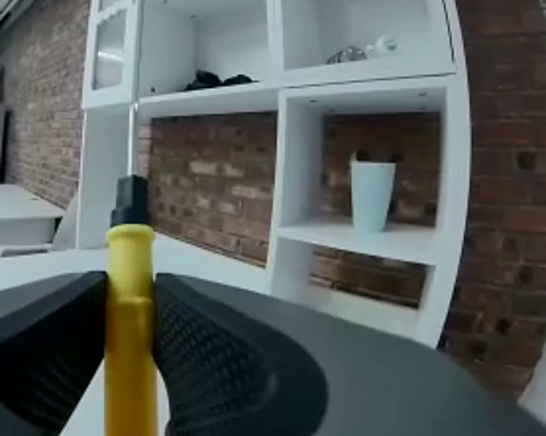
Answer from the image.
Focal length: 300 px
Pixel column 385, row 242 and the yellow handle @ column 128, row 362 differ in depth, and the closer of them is the yellow handle @ column 128, row 362.
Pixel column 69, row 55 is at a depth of 132.6 centimeters.
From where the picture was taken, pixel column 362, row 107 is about 60.5 centimeters away.
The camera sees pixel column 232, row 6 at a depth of 75.0 centimeters.
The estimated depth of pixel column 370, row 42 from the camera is 66.4 centimeters.
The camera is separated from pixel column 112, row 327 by 10.2 centimeters.
